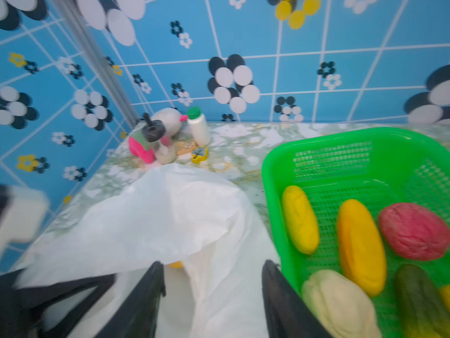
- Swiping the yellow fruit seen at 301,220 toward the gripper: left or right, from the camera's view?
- Left
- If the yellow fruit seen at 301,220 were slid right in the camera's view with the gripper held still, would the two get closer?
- No
